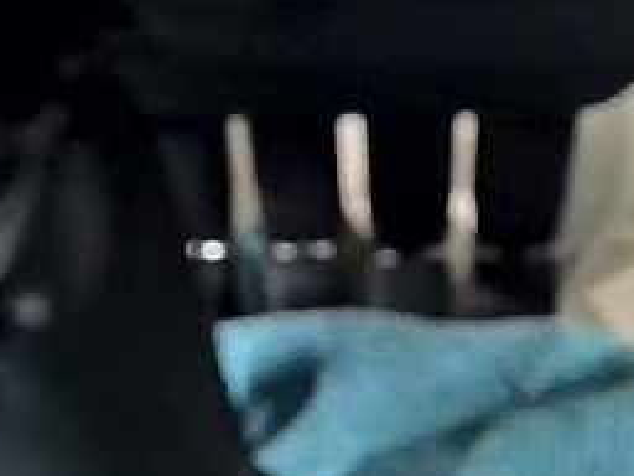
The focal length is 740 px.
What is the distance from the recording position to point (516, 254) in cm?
11.7

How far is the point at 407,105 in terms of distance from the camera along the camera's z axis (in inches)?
3.01

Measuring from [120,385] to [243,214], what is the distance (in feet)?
0.180

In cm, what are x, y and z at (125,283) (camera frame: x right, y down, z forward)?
(-1.7, 0.4, 7.1)

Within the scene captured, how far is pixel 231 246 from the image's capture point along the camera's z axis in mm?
121

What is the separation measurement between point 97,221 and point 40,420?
0.057 feet

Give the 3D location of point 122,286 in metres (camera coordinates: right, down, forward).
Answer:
(-0.018, 0.005, 0.071)

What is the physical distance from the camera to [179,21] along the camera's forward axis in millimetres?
61

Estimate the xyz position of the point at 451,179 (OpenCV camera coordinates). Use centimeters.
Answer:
(2.1, -0.9, 11.7)

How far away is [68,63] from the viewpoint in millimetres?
68

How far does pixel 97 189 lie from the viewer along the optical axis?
0.068m

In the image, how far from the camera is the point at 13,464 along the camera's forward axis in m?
0.067

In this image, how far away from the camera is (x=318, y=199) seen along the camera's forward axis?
0.122 metres

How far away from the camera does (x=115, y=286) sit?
70mm
